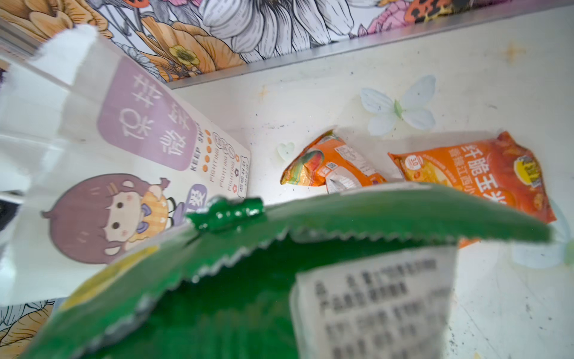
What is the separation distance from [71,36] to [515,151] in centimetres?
42.5

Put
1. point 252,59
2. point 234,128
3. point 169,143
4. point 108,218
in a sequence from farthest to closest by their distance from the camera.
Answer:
point 252,59 > point 234,128 > point 169,143 > point 108,218

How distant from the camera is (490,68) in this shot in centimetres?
27.5

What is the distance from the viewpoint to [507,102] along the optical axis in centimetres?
26.0

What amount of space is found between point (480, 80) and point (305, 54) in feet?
0.931

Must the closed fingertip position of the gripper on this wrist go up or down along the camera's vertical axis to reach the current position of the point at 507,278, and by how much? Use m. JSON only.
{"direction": "down", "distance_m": 0.043}

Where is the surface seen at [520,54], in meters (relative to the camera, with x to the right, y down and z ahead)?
(0.315, -0.167, 0.265)

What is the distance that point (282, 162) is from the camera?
1.204ft

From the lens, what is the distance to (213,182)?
0.867ft

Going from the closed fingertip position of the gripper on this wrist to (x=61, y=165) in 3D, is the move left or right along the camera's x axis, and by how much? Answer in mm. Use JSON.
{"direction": "left", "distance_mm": 150}

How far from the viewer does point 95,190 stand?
15.7 cm

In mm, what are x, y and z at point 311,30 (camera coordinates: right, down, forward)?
(57, -281, 377)

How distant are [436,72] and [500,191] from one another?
0.601ft

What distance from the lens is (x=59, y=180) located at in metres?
0.138

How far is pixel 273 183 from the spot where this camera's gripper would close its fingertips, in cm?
27.8

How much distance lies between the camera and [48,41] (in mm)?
159

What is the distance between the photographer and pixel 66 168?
14.0 cm

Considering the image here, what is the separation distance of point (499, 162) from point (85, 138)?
39.1cm

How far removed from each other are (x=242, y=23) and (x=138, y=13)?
0.203m

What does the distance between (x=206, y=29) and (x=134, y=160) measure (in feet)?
1.169

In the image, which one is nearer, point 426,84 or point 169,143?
point 169,143

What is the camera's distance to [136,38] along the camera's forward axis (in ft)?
1.460

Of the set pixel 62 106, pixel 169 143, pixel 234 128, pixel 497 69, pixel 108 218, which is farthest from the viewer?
pixel 234 128

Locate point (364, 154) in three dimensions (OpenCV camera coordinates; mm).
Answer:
(130, -52, 314)

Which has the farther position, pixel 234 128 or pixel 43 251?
pixel 234 128

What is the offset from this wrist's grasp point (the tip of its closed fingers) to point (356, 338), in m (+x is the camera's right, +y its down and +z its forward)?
(0.023, -0.010, -0.035)
